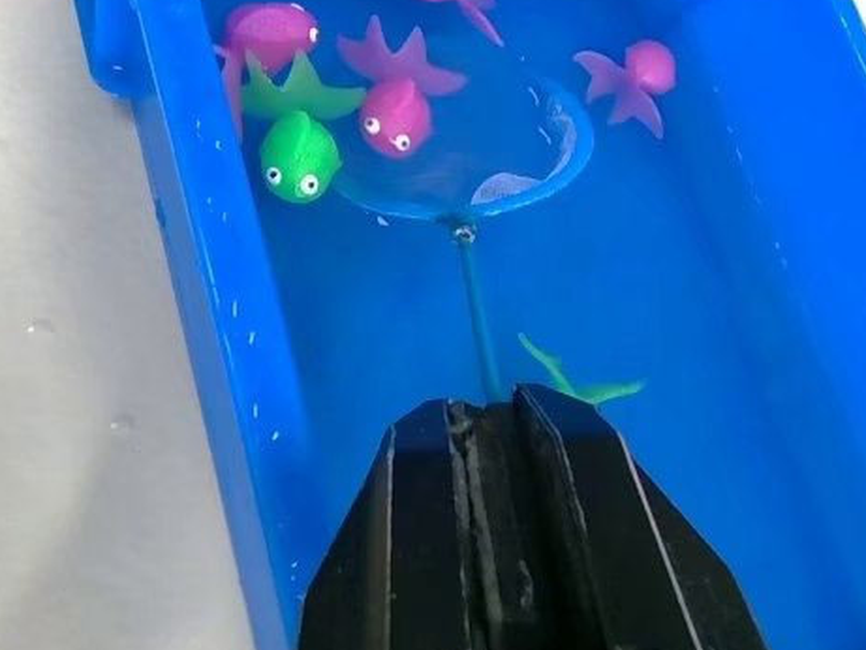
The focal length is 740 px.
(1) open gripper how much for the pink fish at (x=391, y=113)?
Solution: It's about 0.019m across.
